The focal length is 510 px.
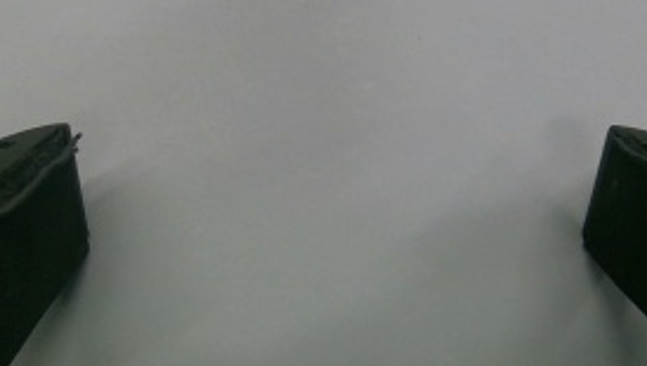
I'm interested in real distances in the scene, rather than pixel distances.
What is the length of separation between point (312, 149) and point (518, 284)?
4.8 cm

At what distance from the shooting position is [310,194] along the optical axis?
0.105m

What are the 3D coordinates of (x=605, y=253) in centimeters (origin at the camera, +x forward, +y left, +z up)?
(8.7, -4.7, -1.2)

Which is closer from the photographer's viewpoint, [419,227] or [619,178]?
[619,178]

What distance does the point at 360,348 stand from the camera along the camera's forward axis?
9.6cm

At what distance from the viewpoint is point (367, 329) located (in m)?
0.098

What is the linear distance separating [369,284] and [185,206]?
0.040 metres

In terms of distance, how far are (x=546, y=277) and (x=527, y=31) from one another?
0.057m

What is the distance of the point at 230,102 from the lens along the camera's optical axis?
4.35 inches

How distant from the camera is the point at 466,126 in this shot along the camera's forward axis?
0.365 feet

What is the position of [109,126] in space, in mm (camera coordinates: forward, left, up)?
(108, 46, 12)

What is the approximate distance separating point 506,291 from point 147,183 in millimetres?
74

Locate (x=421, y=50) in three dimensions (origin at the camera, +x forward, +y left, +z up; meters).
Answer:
(0.117, -0.022, 0.030)

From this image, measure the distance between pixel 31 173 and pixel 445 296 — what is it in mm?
75

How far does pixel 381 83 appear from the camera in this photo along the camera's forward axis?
0.114m

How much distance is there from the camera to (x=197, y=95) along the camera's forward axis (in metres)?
0.111

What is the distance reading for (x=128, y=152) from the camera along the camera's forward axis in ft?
0.349

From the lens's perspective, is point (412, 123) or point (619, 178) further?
point (412, 123)

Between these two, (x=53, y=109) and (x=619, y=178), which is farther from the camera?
(x=53, y=109)

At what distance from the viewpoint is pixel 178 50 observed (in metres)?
0.114
